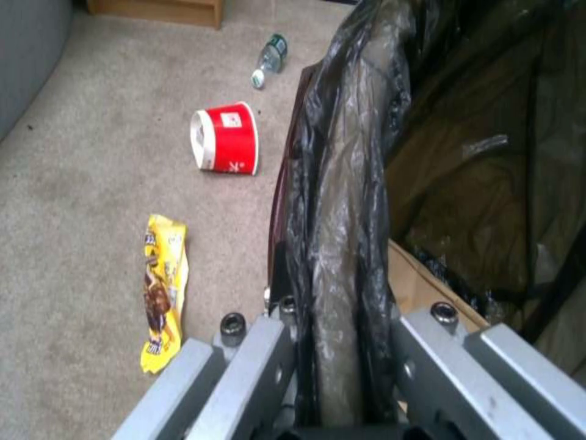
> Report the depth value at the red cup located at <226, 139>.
57.9 centimetres
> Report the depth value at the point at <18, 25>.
63.6 centimetres
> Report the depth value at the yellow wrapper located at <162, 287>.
44.6 centimetres
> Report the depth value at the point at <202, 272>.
50.7 centimetres
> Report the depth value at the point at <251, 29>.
102.7 centimetres
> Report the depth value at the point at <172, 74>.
81.8 centimetres
